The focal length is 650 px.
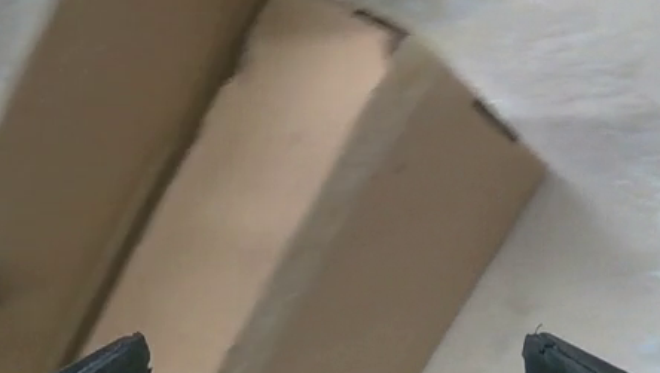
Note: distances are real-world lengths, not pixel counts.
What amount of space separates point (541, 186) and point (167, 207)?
0.684 feet

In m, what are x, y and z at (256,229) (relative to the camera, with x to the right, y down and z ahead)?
(-0.024, 0.014, 0.210)

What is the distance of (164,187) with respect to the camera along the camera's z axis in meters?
0.23

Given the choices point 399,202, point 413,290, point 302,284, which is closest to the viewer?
point 302,284

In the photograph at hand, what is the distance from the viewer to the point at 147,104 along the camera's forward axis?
22.1 cm

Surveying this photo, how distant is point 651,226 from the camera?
0.31 meters

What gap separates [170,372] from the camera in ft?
0.71

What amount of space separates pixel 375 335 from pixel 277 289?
0.10m

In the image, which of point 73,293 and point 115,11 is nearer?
point 115,11

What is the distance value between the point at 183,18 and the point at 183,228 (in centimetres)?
7.0

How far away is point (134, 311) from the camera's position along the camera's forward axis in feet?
0.76

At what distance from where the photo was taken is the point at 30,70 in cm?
20.1

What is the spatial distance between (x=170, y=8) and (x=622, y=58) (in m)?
0.24

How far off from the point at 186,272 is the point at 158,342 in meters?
0.03

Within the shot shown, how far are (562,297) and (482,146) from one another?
106 mm

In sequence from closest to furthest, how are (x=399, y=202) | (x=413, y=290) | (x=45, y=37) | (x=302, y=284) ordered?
(x=45, y=37), (x=302, y=284), (x=399, y=202), (x=413, y=290)

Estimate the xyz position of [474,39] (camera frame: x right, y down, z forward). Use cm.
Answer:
(8.7, -8.8, 39.0)

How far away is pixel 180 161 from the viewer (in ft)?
0.76

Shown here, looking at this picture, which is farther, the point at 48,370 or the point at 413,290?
the point at 413,290

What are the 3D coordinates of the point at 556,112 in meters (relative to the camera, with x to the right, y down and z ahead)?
(0.124, -0.041, 0.353)

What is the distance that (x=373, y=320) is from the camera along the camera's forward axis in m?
0.28

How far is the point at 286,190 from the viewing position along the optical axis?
0.679ft
